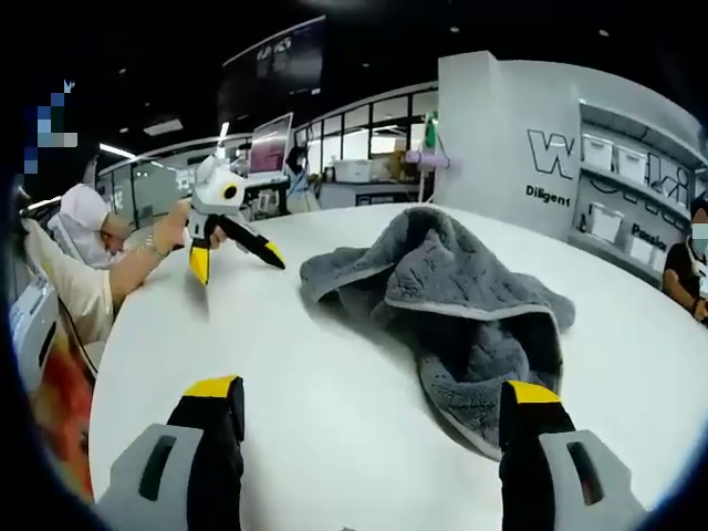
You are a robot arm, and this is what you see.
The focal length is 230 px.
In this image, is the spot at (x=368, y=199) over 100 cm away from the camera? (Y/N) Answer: Y.
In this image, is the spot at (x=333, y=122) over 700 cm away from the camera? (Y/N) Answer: N.
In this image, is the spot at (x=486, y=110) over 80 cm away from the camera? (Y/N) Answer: Y.
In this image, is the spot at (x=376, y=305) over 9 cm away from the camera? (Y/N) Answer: Y.
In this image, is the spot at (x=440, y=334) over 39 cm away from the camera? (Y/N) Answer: N.
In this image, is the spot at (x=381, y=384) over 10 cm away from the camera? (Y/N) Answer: Y.
